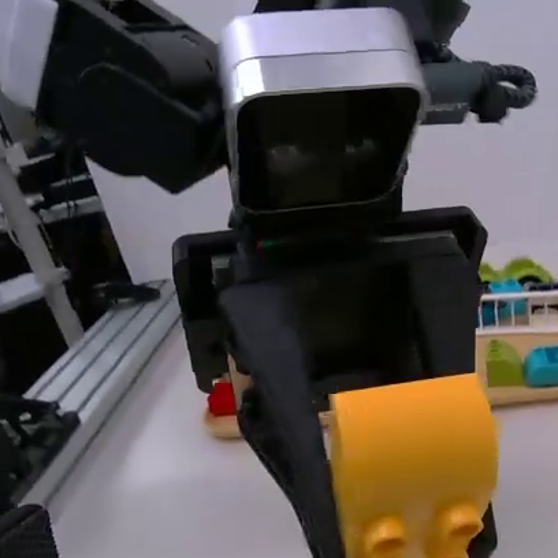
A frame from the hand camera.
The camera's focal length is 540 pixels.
(1) Where, left or right, would the green block seen at (503,363) be in a left-right mirrored copy of the picture?
Solution: left
(2) If a wiper moved leftward across the whole photo, which would it pass later, the yellow block seen at (413,445) or the green block seen at (503,363)?
Solution: the yellow block
(3) Which side of the yellow block seen at (413,445) do I nudge, right or left, so it ends up farther from the middle of the image?
Solution: left
(4) Making a collage where they overlap and the real depth order is kept, which of the green block seen at (503,363) or the yellow block seen at (413,445) goes in front?
Solution: the yellow block
(5) If a depth image from this camera shows near things brighter, would the yellow block seen at (413,445) appear darker than the green block seen at (503,363)?
Solution: no
